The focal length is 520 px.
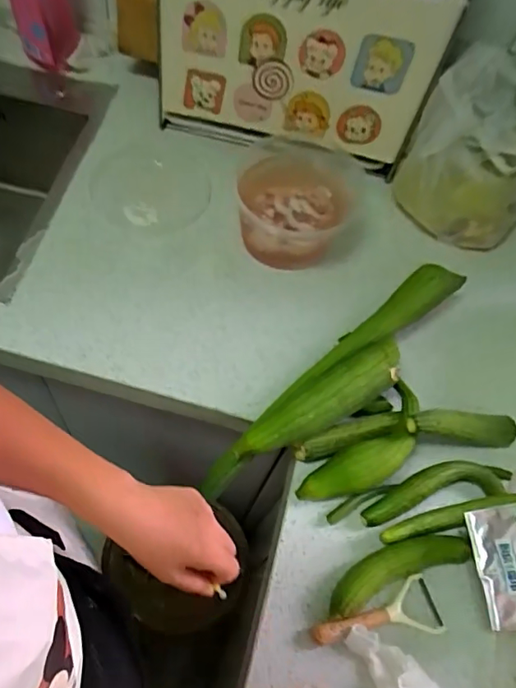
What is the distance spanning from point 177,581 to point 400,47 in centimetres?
65.7

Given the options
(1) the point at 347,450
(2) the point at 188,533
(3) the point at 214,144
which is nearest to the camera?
(2) the point at 188,533

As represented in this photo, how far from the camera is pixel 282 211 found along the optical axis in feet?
2.372

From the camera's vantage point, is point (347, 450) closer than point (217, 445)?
Yes

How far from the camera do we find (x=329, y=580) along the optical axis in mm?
543

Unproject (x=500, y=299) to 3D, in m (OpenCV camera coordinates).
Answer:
(0.316, -0.048, 0.784)

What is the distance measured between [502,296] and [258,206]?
0.350 meters

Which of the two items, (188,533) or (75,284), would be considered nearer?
(188,533)

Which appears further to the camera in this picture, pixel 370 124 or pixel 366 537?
pixel 370 124

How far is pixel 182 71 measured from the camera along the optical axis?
784mm

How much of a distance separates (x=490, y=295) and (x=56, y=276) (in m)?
0.590

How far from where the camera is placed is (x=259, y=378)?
67.5cm

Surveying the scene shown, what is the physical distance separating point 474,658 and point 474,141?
61.5 cm

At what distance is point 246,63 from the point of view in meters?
0.763

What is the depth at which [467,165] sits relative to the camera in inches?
30.27

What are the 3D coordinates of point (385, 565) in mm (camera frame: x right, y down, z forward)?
(129, 230, 528)

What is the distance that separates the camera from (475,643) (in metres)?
0.541

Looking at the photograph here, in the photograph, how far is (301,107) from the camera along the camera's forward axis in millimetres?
779

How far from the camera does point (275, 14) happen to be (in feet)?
2.338

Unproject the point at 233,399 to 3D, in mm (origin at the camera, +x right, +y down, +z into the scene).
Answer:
(-33, 73, 652)

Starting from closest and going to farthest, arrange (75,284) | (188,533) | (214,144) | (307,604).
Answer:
(188,533) < (307,604) < (75,284) < (214,144)

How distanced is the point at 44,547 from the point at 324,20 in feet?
2.235

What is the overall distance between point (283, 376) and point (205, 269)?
0.197 m
